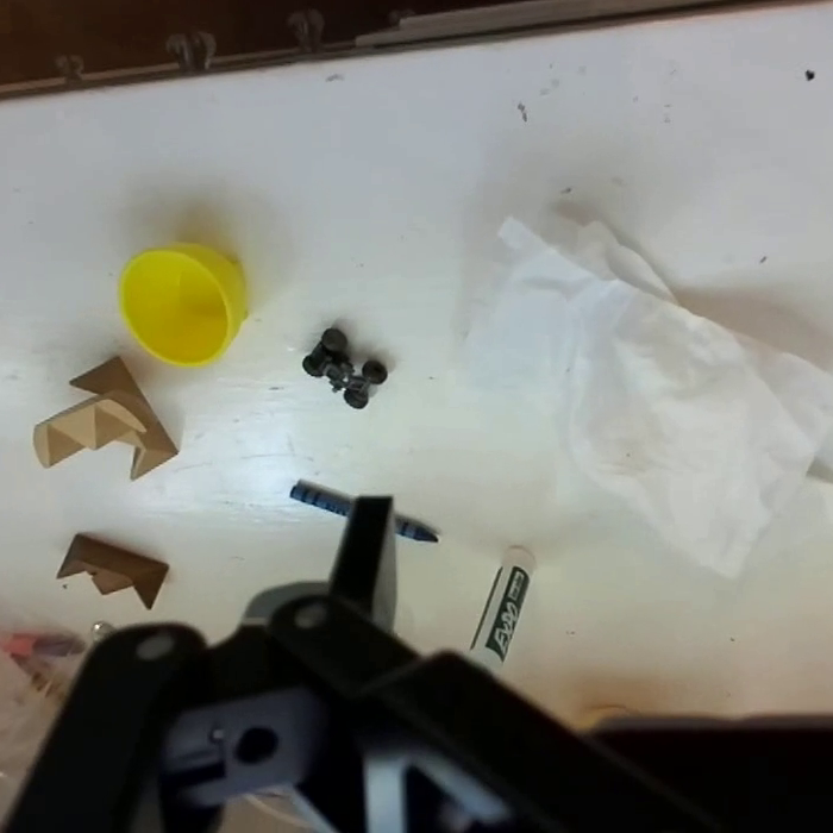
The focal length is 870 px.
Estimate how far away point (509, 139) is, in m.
0.382
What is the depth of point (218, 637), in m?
0.574
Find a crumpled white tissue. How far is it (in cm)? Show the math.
Location: (666, 405)
Edge pixels: (495, 294), (795, 489)
Size in the image = √((795 − 495)² + (489 − 294)²) = 358 px
Physical size ≈ 17.5 cm
Depth = focal length × physical size ÷ size in the image = 870 × 17.5 ÷ 358 = 42.5 cm
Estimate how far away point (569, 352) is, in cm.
42.2
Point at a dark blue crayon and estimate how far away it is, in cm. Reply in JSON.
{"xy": [317, 496], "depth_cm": 49.6}
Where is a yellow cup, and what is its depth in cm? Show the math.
Location: (181, 304)
Edge pixels: (119, 304), (246, 304)
Size in the image = 246 − 119 = 127 px
Physical size ≈ 6.2 cm
Depth = focal length × physical size ÷ size in the image = 870 × 6.2 ÷ 127 = 42.5 cm
